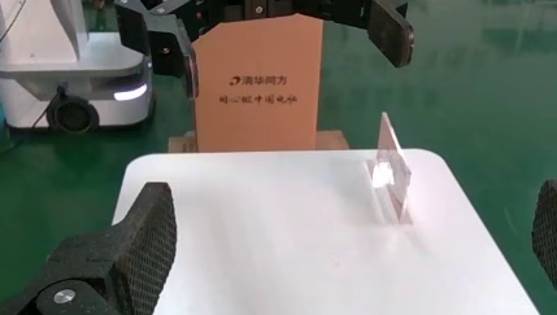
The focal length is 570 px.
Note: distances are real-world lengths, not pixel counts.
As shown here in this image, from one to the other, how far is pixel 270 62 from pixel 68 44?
1.04 m

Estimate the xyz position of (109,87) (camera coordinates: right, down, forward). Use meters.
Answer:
(-0.648, -0.271, 2.255)

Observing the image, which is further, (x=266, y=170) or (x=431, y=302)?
(x=266, y=170)

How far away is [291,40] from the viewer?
4.749ft

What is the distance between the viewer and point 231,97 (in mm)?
1523

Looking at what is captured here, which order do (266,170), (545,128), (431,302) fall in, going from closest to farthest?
1. (431,302)
2. (266,170)
3. (545,128)

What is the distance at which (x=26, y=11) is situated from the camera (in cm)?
209.4

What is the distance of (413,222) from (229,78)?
2.715 feet

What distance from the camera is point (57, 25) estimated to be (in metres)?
2.13

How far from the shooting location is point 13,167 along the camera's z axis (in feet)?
7.00

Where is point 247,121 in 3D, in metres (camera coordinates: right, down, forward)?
(-0.082, -0.099, 1.562)

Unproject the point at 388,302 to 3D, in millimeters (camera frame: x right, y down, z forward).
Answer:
(133, 175, 668)

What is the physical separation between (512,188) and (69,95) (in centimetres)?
167.6

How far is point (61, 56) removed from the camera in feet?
7.20

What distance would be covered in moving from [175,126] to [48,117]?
1.573 ft

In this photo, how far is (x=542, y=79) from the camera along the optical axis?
2626 millimetres

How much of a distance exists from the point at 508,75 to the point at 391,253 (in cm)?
223.2

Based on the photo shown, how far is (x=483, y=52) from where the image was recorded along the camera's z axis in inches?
115.65

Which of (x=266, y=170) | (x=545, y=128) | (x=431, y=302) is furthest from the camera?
(x=545, y=128)

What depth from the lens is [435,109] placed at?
8.001 ft

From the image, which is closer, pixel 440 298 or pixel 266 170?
pixel 440 298

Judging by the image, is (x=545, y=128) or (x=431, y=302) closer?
(x=431, y=302)

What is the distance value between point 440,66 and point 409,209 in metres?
2.17
